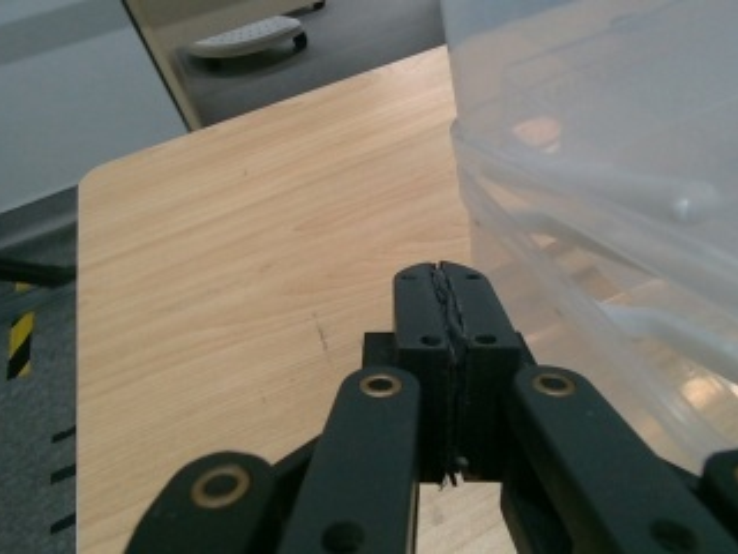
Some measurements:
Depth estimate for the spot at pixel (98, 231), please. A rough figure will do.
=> 16 in.
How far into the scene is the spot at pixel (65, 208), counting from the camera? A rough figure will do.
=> 56 in.
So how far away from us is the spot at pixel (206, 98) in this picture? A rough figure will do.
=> 69 in.
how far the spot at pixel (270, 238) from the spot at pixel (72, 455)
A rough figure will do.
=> 33 in.
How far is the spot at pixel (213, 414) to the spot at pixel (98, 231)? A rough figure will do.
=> 8 in.
